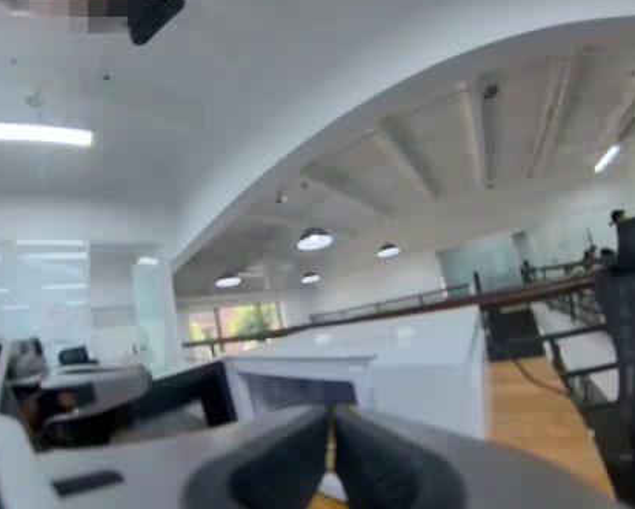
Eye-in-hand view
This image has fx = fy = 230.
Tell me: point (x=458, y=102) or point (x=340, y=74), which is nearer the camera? Point (x=340, y=74).
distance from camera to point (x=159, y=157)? 298 cm.
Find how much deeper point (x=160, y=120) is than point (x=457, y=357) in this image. 231 cm.
